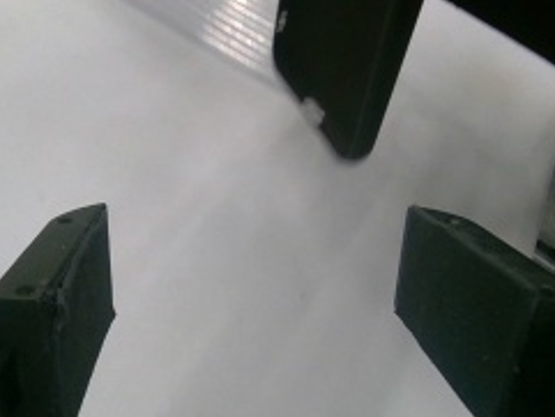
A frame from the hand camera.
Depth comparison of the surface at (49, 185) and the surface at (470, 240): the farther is the surface at (49, 185).
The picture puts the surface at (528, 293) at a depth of eight centimetres.
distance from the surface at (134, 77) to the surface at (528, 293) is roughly twenty-seven centimetres
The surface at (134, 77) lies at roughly thirty centimetres from the camera.
